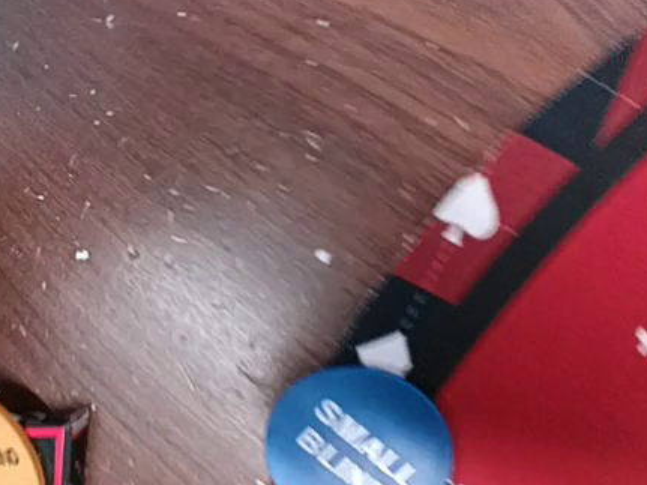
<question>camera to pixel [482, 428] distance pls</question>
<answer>Around 116mm.</answer>
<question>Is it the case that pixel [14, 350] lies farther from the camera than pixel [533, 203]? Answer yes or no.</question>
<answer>Yes.</answer>
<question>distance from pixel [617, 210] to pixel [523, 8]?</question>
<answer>Around 53mm.</answer>
